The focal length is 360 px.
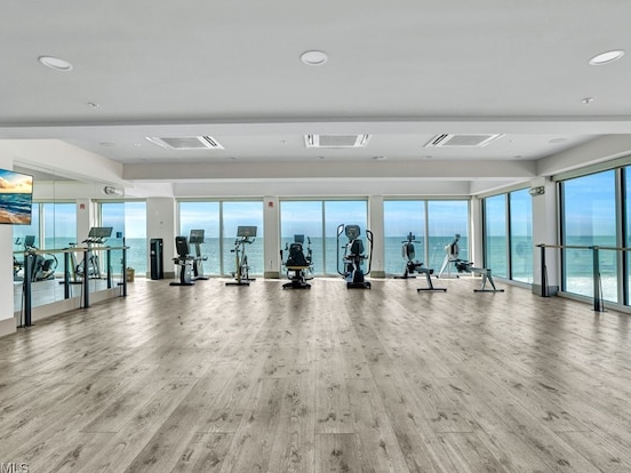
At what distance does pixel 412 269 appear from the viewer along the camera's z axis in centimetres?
898

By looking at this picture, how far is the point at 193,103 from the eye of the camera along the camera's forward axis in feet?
12.0

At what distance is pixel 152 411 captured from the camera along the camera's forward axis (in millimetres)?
2459

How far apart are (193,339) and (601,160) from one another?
6739mm

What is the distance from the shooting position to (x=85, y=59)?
2.74 metres

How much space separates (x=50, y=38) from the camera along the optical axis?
2.43 meters

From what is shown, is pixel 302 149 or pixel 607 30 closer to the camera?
pixel 607 30

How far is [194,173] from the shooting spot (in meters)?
7.73

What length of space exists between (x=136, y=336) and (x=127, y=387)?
1704mm

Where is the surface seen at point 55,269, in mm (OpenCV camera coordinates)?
(-4207, 528, 5876)

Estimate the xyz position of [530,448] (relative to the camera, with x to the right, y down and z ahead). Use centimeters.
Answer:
(120, 118, 201)

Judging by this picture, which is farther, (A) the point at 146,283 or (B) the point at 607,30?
(A) the point at 146,283

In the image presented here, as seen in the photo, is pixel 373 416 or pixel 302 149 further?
pixel 302 149

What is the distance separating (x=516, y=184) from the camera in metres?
8.58

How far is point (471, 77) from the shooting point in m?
3.09

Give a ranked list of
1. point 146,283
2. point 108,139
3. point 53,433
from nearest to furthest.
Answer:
point 53,433 < point 108,139 < point 146,283

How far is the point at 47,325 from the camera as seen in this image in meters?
5.06

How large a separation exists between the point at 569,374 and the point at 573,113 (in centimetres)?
276

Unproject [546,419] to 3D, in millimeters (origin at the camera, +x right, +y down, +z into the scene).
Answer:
(1485, 1178, 2327)

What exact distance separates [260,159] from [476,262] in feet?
23.0

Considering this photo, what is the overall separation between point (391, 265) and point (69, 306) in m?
8.21

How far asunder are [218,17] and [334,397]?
2672 mm

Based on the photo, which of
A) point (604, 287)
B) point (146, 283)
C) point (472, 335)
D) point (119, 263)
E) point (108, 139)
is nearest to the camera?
point (472, 335)
